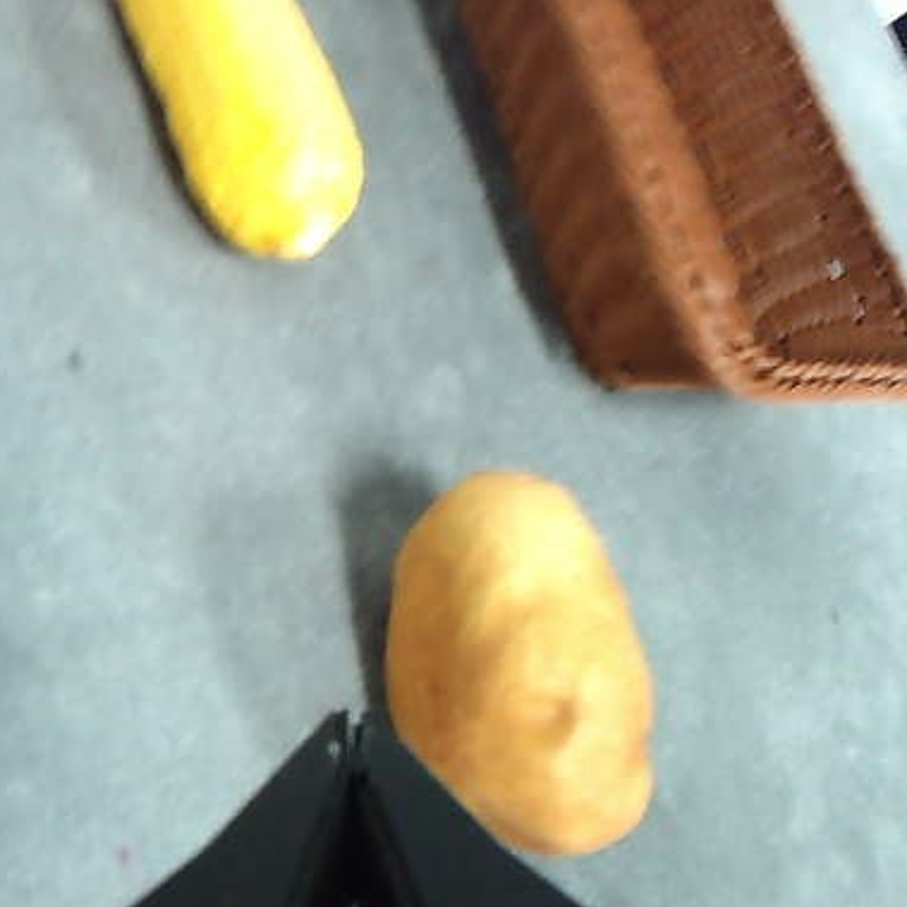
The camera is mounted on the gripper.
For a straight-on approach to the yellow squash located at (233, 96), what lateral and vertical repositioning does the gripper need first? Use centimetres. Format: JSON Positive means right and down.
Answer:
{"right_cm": -2.9, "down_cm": -7.8}
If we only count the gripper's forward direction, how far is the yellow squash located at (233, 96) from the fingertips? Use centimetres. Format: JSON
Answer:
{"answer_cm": 18.0}
